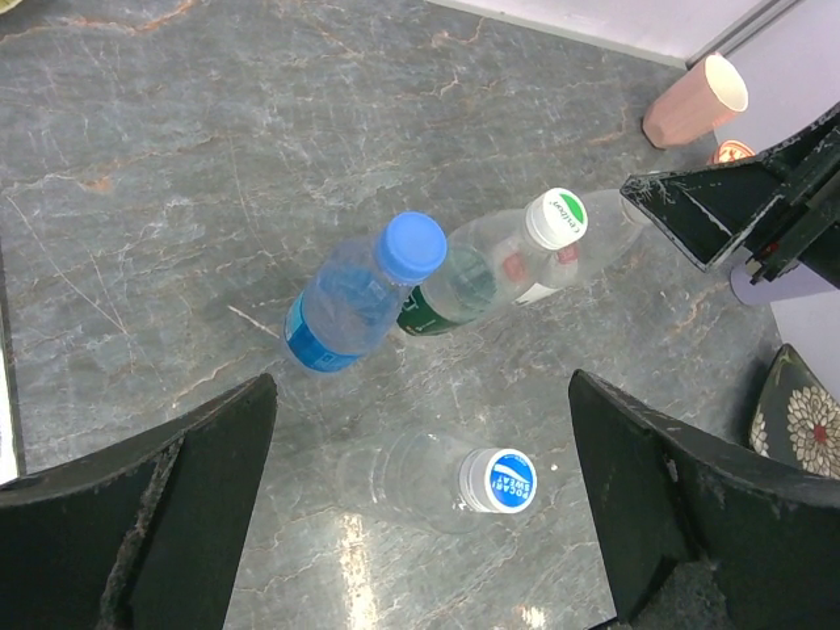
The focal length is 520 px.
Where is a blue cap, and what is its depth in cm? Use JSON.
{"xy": [412, 242], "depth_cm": 24.5}
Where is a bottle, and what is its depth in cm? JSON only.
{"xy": [343, 315], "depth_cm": 29.2}
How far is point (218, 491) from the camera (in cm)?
10.8
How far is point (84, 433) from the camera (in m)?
0.35
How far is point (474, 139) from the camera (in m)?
0.58
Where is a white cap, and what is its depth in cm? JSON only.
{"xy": [555, 217], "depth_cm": 28.1}
